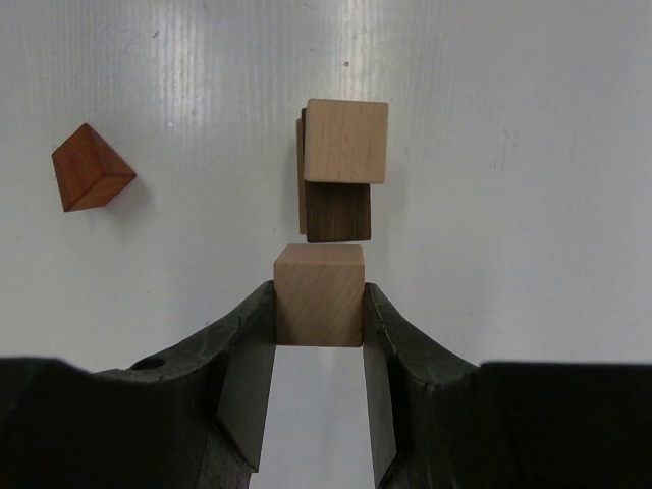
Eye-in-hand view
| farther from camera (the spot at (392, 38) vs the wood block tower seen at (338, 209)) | spot at (392, 38) |
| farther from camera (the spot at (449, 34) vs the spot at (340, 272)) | spot at (449, 34) |
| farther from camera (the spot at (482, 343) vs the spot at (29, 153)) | spot at (482, 343) |
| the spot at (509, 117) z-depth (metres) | 0.252 |
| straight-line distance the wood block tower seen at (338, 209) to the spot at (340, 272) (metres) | 0.052 |
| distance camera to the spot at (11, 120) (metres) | 0.229 |
